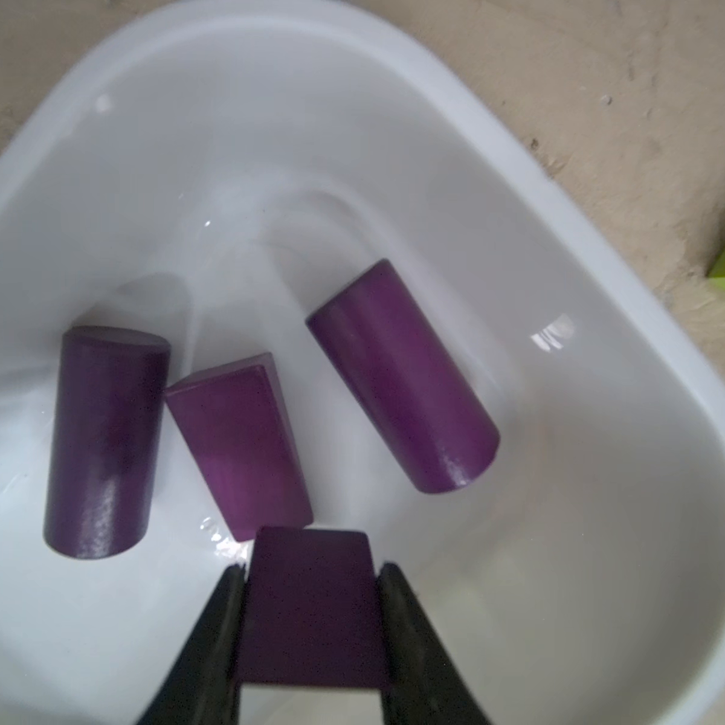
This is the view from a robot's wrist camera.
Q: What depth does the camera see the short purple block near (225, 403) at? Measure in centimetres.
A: 11.5 centimetres
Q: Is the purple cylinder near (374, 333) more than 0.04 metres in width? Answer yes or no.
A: no
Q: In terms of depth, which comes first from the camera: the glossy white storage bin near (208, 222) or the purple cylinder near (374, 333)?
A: the purple cylinder
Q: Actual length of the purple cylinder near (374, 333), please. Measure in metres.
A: 0.060 metres
